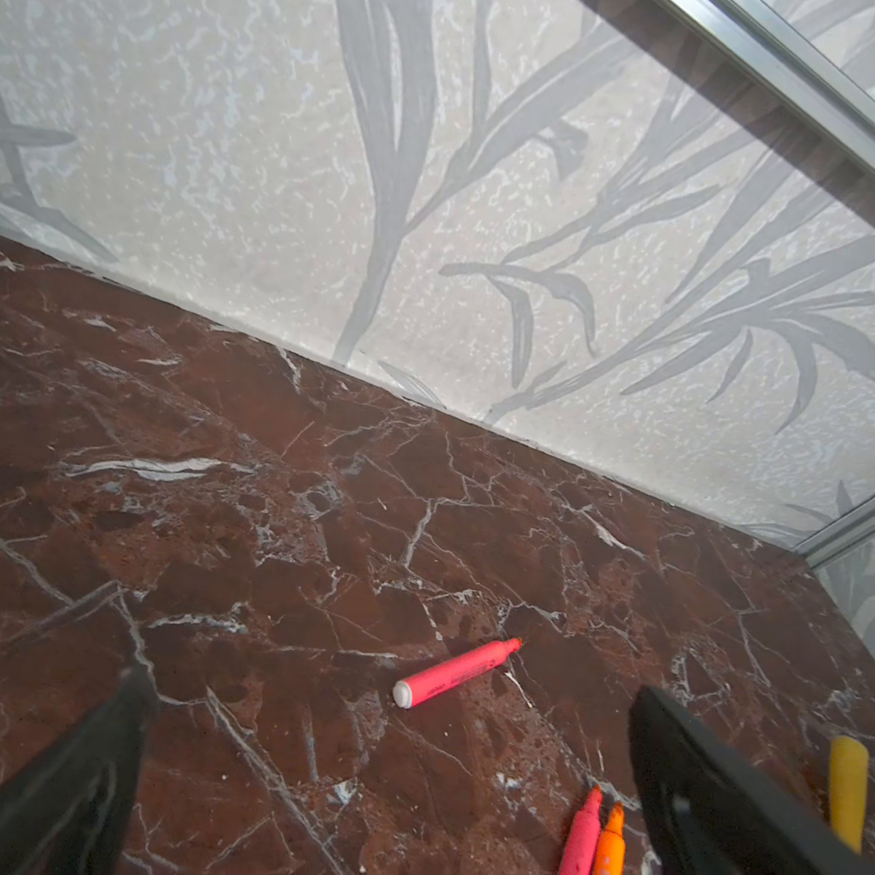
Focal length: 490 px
my fingertips and the red-pink pen near (478, 660): how far apart, in m? Answer in JSON.
Answer: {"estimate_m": 0.281}
